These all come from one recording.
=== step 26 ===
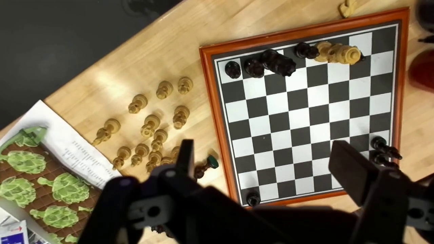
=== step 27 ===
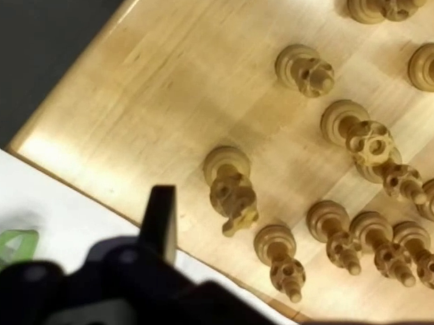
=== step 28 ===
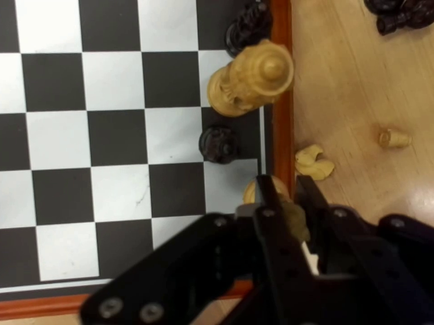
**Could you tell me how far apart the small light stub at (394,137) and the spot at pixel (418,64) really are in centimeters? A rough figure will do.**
7 centimeters.

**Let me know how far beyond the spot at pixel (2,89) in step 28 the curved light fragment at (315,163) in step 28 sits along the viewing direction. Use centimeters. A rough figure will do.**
4 centimeters.

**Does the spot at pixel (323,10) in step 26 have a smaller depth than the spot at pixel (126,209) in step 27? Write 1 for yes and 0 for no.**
0

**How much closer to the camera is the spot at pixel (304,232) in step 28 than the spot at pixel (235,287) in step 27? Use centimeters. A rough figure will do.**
21 centimeters.

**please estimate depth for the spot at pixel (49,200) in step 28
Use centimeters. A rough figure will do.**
24 centimeters.

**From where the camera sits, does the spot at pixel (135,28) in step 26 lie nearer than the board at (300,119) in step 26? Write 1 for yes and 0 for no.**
0

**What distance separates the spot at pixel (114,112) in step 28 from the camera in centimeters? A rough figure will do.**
23 centimeters.

